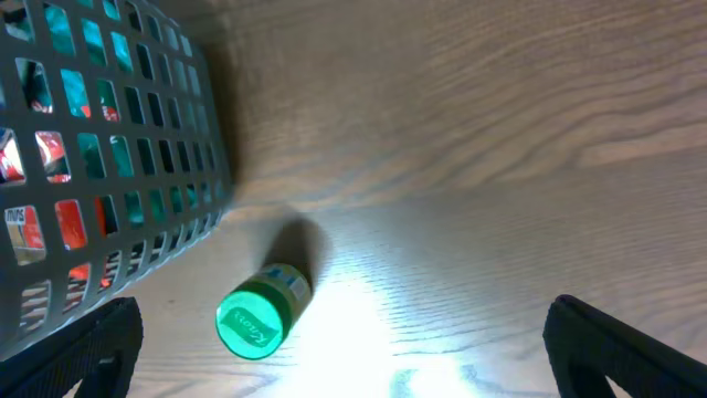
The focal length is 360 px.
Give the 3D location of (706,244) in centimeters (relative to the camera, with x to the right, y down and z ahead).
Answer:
(30.6, 4.1, 30.5)

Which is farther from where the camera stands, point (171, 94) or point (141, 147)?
point (171, 94)

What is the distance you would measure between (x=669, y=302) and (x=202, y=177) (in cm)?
43.2

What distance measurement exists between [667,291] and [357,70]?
0.347 metres

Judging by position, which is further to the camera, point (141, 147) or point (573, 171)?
point (573, 171)

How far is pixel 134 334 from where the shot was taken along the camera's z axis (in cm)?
9.2

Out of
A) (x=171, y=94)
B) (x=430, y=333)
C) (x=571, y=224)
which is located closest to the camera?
(x=171, y=94)

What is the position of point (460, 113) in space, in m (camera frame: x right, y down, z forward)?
(0.103, -0.079, 0.335)

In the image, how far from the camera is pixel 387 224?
14.32 inches

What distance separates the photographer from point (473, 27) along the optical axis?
1.059 ft

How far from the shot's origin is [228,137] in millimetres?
389

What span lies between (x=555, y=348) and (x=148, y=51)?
313mm

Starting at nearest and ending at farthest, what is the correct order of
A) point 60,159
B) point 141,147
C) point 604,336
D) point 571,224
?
1. point 604,336
2. point 60,159
3. point 141,147
4. point 571,224

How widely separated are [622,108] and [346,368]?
0.368 metres

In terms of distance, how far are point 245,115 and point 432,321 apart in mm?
290

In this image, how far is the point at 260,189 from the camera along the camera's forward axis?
389mm

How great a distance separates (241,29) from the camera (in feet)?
1.215

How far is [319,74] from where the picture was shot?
359 mm

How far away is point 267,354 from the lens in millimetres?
316

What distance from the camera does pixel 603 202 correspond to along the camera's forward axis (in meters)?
0.318

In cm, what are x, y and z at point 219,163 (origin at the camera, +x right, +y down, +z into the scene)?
(-13.1, -3.4, 35.7)

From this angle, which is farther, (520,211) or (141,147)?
(520,211)

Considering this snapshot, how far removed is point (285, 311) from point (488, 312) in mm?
198
